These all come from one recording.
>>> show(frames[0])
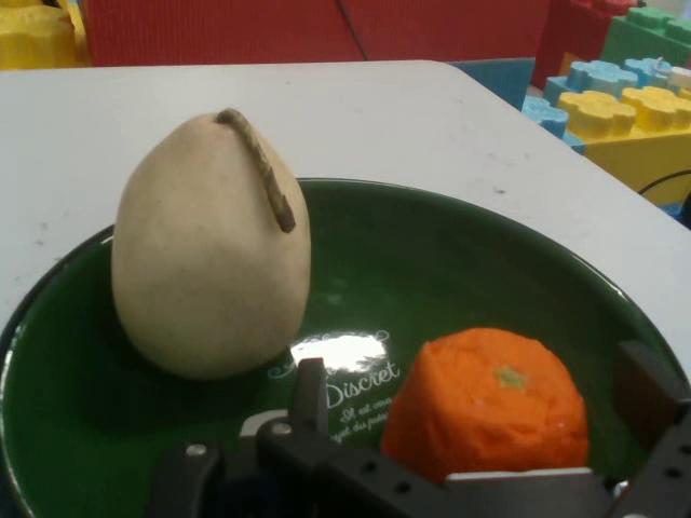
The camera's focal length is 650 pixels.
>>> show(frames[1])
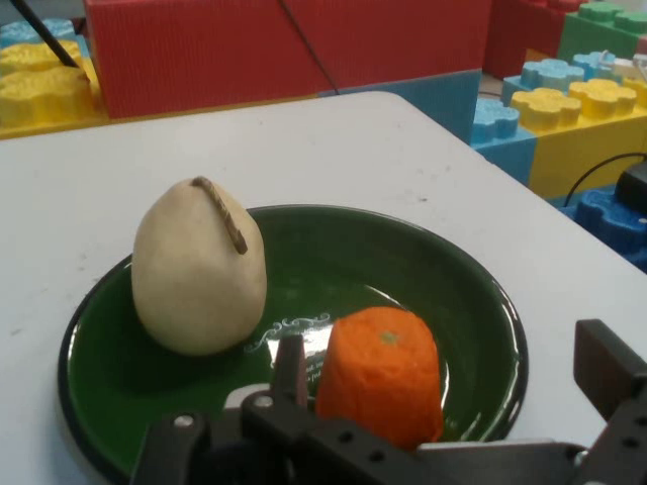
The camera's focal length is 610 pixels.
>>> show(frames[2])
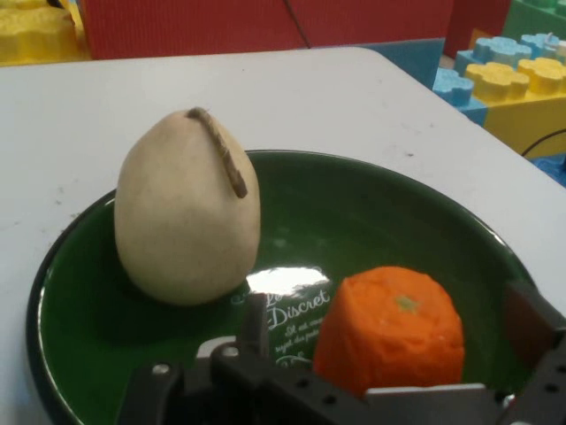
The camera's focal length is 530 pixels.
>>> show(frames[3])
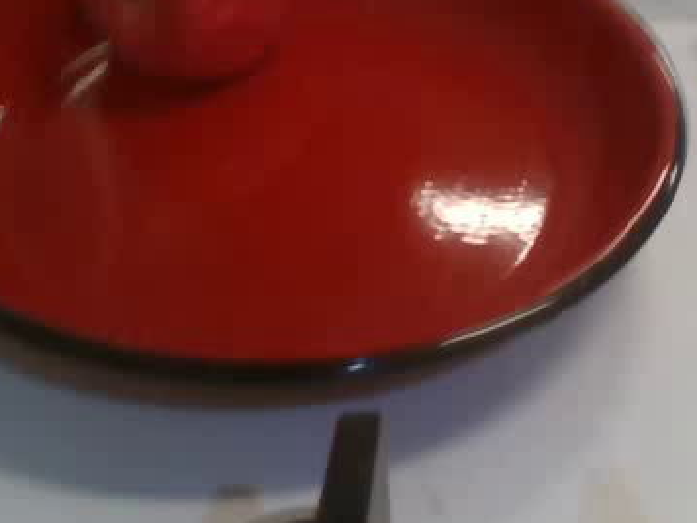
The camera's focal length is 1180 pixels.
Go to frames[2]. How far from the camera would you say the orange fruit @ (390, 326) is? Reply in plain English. The z-distance from the camera to the orange fruit @ (390, 326) is 7.6 inches.
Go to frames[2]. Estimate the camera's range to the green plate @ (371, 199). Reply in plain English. The depth of the green plate @ (371, 199) is 12.5 inches.
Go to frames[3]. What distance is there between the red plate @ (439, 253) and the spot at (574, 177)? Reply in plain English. The distance from the red plate @ (439, 253) to the spot at (574, 177) is 2.2 inches.
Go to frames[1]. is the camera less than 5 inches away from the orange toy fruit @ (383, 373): no
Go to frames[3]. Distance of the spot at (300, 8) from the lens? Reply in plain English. The depth at the spot at (300, 8) is 16.2 inches.
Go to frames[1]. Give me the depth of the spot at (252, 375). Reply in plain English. Judging by eye, the spot at (252, 375) is 12.4 inches from the camera.
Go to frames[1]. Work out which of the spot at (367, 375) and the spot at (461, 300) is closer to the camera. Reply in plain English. Between the spot at (461, 300) and the spot at (367, 375), the nearer to the camera turns out to be the spot at (367, 375).
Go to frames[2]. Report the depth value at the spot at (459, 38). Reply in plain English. Seen from the camera, the spot at (459, 38) lies at a depth of 86.8 inches.
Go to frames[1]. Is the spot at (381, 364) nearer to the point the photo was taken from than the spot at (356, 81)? yes
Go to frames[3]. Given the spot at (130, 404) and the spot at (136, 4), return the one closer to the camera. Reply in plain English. Between the spot at (130, 404) and the spot at (136, 4), the lens is nearest to the spot at (130, 404).
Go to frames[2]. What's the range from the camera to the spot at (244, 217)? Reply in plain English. Along the camera's viewing axis, the spot at (244, 217) is 9.1 inches out.
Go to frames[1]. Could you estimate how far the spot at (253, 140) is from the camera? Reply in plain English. The spot at (253, 140) appears at a camera distance of 21.8 inches.
